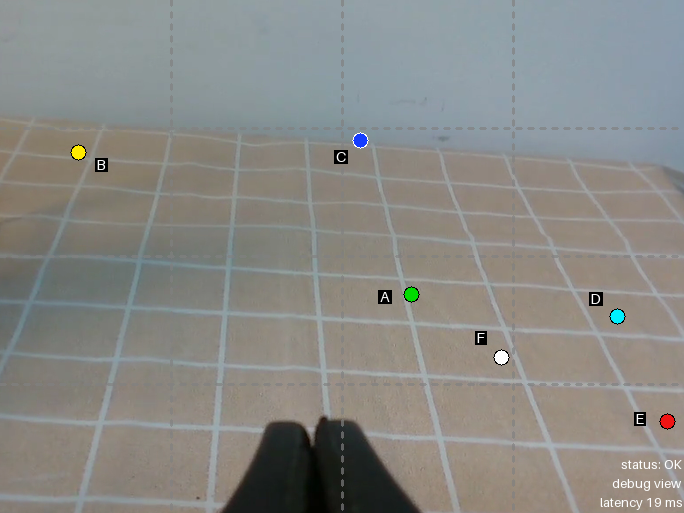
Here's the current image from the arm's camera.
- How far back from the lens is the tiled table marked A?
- 48.6 centimetres
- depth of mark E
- 42.8 centimetres
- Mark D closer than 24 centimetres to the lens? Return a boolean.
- false
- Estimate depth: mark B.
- 57.3 centimetres
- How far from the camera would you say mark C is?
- 65.7 centimetres
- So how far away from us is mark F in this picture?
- 45.0 centimetres
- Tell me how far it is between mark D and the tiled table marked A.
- 12.5 centimetres
